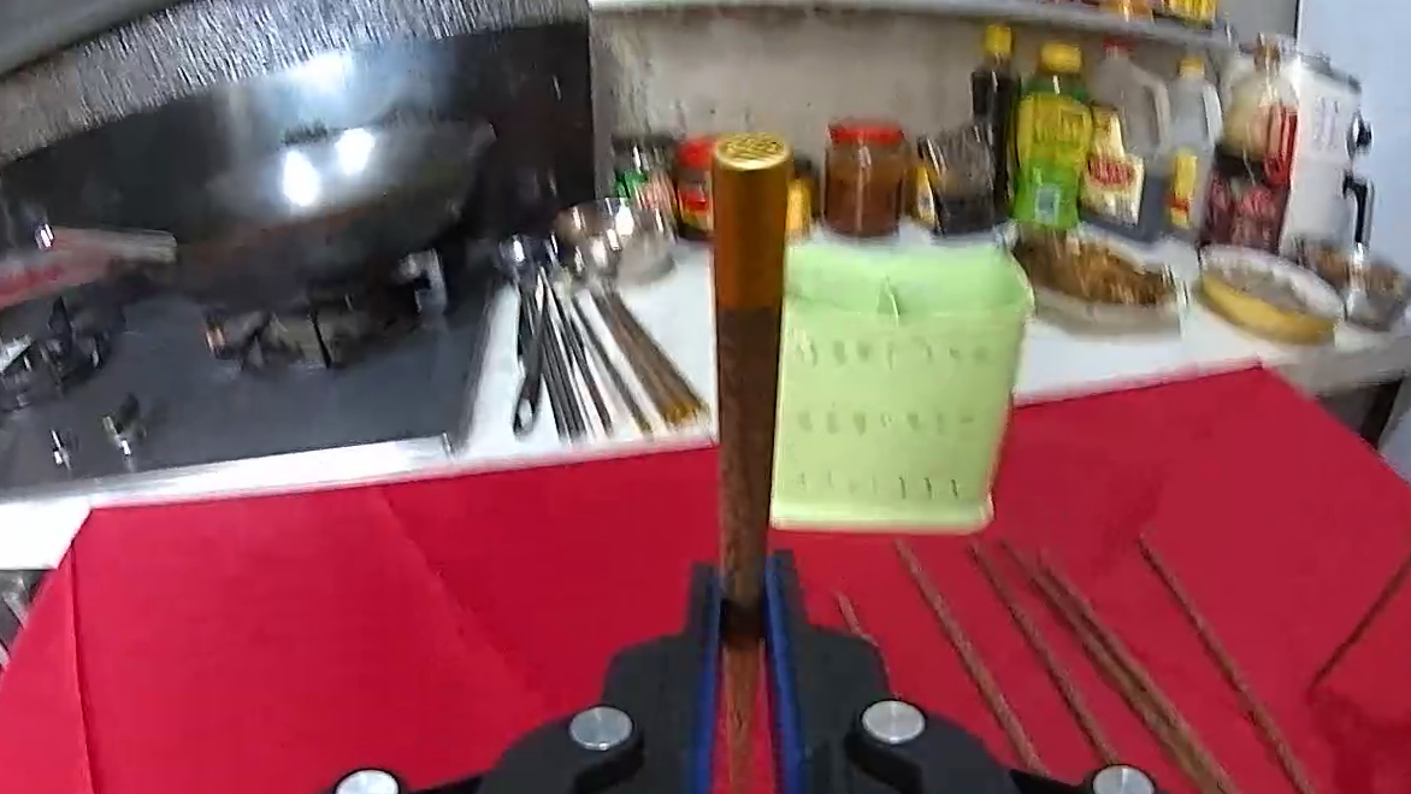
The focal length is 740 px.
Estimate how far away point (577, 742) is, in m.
0.075
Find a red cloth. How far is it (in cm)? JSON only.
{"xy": [210, 660], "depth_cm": 30.5}
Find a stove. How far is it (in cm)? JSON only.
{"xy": [149, 389], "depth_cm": 53.6}
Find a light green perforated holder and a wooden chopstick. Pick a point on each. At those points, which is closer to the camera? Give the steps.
Light green perforated holder: pixel (899, 346), depth ≈ 35.4 cm
Wooden chopstick: pixel (1220, 656), depth ≈ 30.5 cm
Comparison: 30.5 < 35.4
Closer to the camera: wooden chopstick
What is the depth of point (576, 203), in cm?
81.5
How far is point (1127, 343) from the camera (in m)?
0.607
